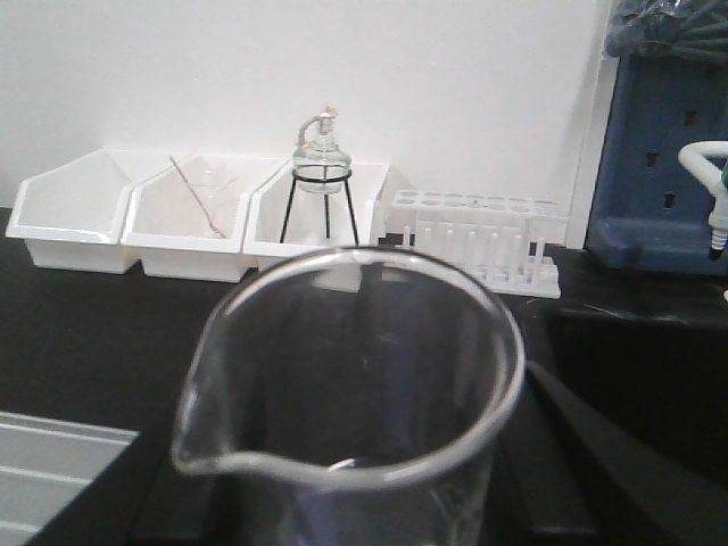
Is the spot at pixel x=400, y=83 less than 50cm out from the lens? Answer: Nope.
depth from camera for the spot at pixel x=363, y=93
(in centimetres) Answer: It's about 83.5cm away.
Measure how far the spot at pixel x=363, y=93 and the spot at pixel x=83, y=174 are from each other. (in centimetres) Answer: About 44.5cm, straight-line.
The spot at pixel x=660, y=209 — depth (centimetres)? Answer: About 80.6cm from the camera.
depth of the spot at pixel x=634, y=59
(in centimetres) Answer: 72.8cm.
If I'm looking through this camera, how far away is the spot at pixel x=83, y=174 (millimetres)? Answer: That's 871mm.
